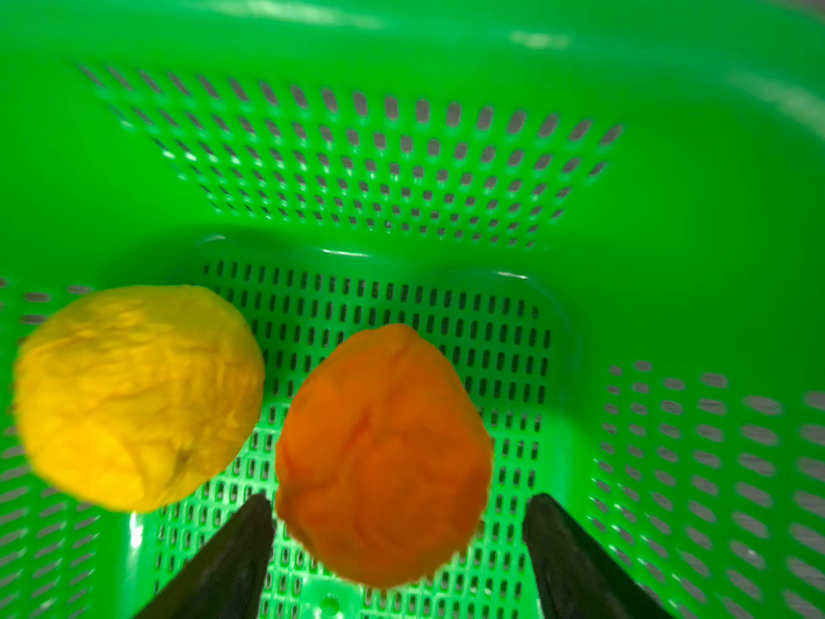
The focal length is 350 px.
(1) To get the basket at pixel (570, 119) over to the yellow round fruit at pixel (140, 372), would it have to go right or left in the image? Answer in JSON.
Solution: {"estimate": "left"}
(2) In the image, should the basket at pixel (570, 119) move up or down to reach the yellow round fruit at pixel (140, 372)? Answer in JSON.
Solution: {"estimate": "down"}
